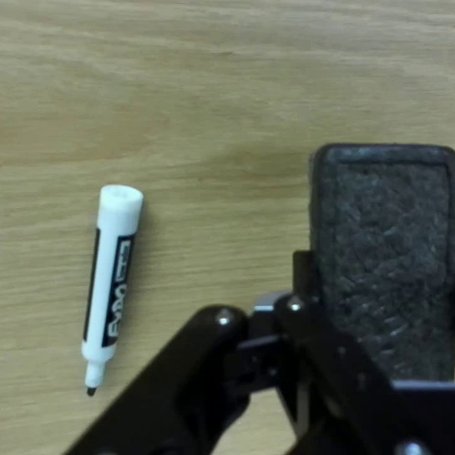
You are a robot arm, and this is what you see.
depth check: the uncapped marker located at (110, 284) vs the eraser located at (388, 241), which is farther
the uncapped marker
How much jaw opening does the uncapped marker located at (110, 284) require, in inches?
around 0.6 in
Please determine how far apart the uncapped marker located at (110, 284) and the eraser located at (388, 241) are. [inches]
around 5.4 in
